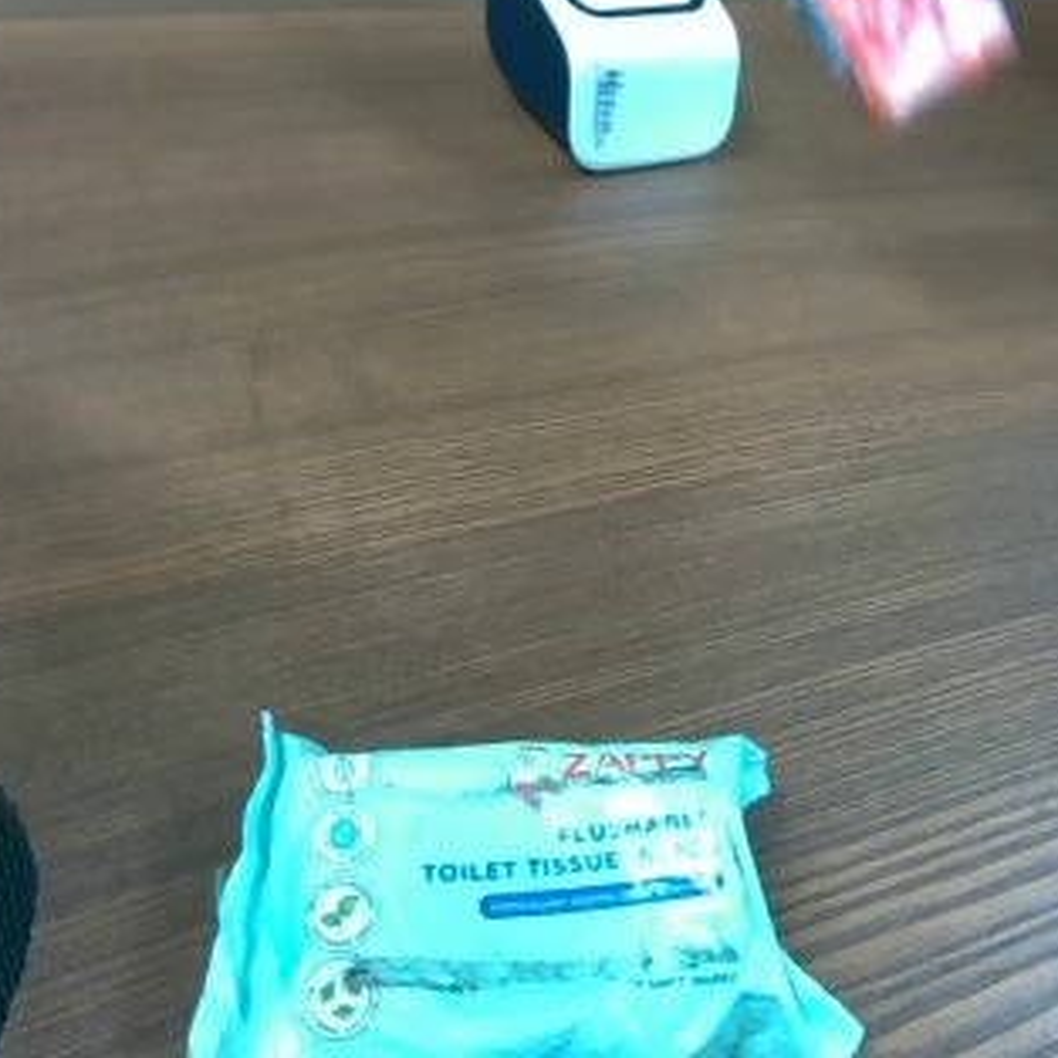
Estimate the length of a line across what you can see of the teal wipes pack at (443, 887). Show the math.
Real size ≈ 10.8 cm
Endpoints: (224, 887), (758, 887)
Apparent size = 758 - 224 = 534 px
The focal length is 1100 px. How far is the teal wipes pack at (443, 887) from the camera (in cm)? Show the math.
Distance = focal length · real size / apparent size = 1100 · 10.8 / 534 = 22.2 cm
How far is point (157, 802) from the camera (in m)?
0.255
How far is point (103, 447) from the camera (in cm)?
33.5
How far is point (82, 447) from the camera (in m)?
0.334
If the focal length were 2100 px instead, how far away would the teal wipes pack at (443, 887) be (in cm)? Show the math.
Distance = focal length · real size / apparent size = 2100 · 10.8 / 534 = 42.5 cm
